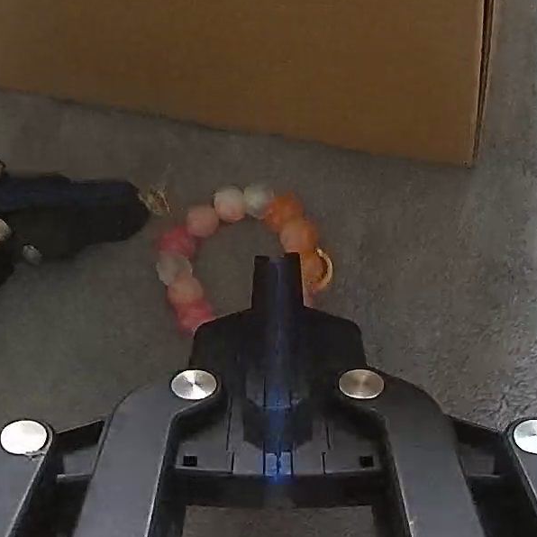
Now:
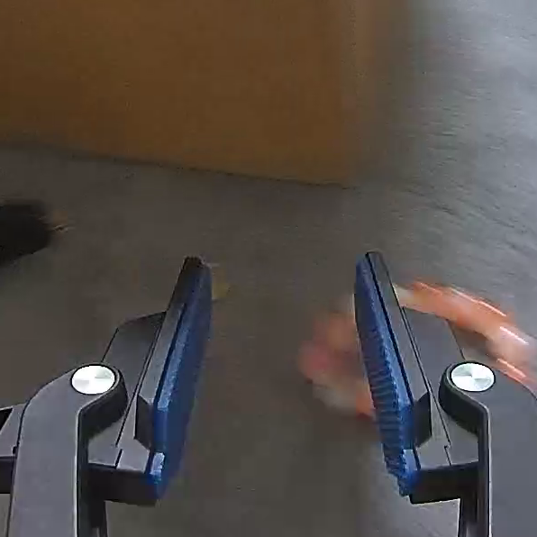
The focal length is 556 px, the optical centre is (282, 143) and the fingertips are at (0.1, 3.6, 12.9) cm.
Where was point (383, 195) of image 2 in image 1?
[511, 180]
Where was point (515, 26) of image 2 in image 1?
out of view
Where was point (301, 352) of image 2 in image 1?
[417, 355]
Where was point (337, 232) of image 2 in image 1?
[460, 219]
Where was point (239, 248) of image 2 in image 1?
[345, 234]
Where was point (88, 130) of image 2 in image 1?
[178, 89]
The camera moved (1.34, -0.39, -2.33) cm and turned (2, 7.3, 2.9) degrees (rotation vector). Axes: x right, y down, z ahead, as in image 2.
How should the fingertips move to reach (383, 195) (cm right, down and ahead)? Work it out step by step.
Same point in image 1: (511, 180)
Lens distortion: too large to triangulate
Estimated depth ≈ 17.8 cm
Right of the camera = (x - centre x) · depth / focal length = (383 - 282) · 17.8 / 556 = 3.2 cm
Down from the camera = (y - centre y) · depth / focal length = (195 - 143) · 17.8 / 556 = 1.7 cm
Offset = (right, down, depth) - fingertips = (3.2, 1.7, 17.8) - (0.1, 3.6, 12.9) = (3.1, -1.9, 4.9) cm
Between the fingers? no
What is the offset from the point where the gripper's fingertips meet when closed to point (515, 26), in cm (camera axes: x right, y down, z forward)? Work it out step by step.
Same point in image 1: out of view, so can't triangulate
Estimated depth ≈ 22.6 cm
Right of the camera ≈ 10.3 cm
Down from the camera ≈ -5.1 cm
Offset = (right, down, depth) - fingertips = (10.3, -5.1, 22.6) - (0.1, 3.6, 12.9) = (10.2, -8.7, 9.7) cm
Between the fingers? no
